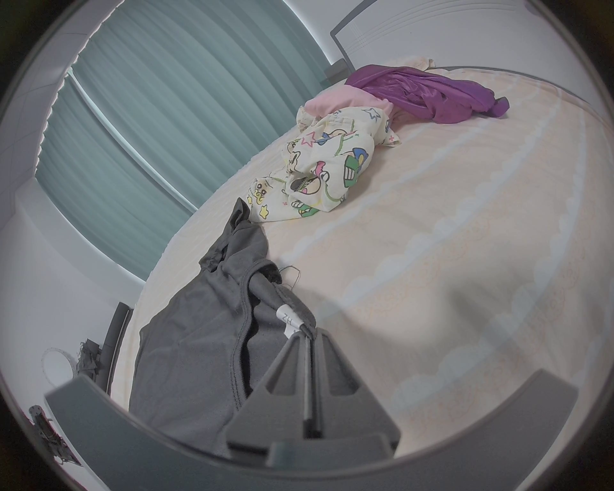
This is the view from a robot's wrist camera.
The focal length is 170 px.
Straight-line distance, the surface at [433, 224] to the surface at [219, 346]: 22.9 cm.
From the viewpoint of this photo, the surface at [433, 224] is 11.1 cm away.
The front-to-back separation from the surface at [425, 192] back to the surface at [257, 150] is 116.1 cm.
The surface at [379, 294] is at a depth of 10.8 cm.
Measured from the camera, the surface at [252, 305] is 13.8 cm away.
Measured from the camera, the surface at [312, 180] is 19.6 cm away.
